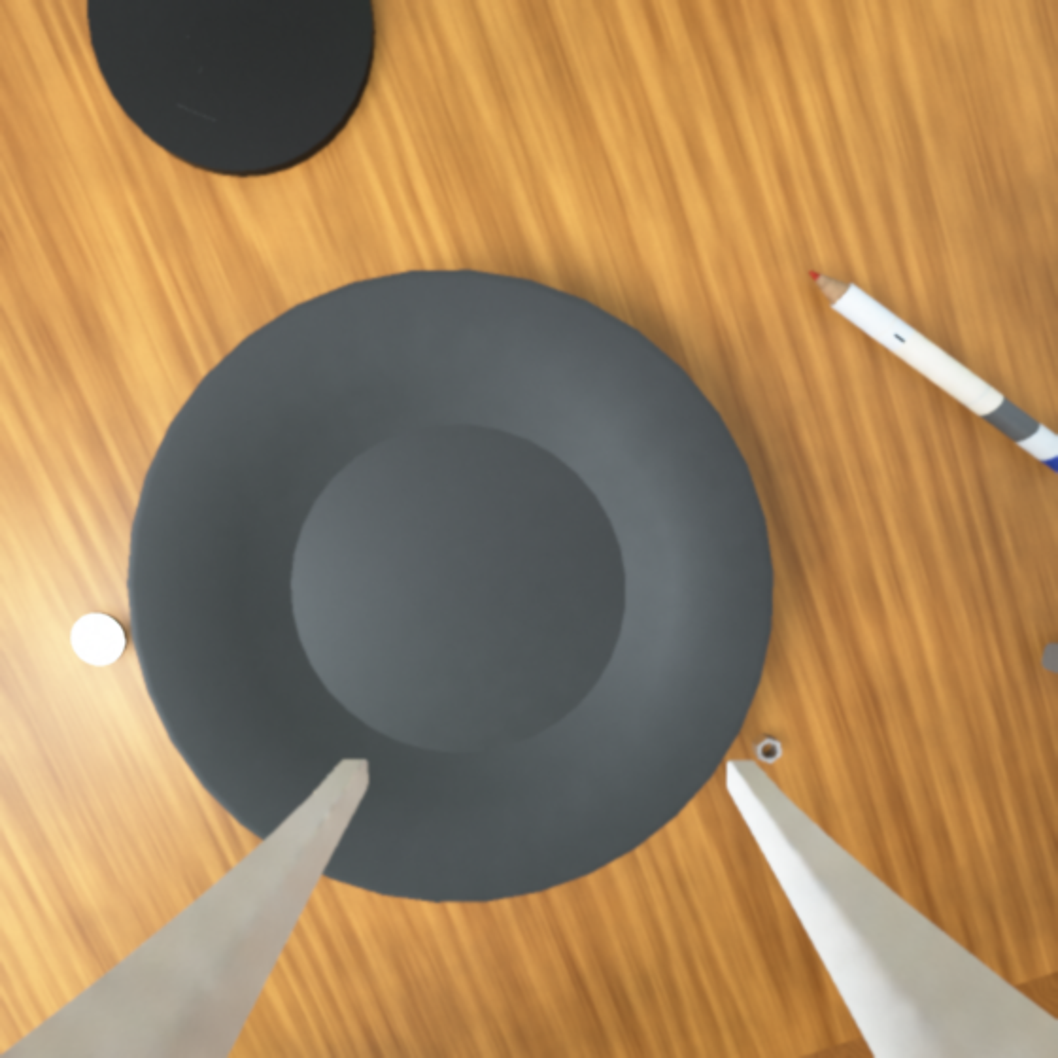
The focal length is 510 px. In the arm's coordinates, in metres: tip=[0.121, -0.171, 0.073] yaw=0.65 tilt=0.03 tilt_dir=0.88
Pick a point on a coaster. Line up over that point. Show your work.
Coaster: at (237, 76)
Where the gripper would land: (536, 626)
Offset right in the picture: about -0.107 m
Offset up in the picture: about 0.207 m
Picture right, in the arm's axes = (cos(yaw), sin(yaw)) = (cos(0.65), sin(0.65)) = (0.796, 0.605)
Picture up, in the arm's axes = (-sin(yaw), cos(yaw)) = (-0.605, 0.796)
Move = offset right * picture right + offset up * picture up = -0.107 * (0.796, 0.605) + 0.207 * (-0.605, 0.796) = (-0.210, 0.100) m
Target = tip + move = (0.121, -0.171) + (-0.210, 0.100) = (-0.089, -0.071) m
Distance to move = sqrt((-0.210)^2 + 0.100^2) = 0.233 m
Lined up to begin with (within 0.02 m)? 0.233 >= 0.02, so no
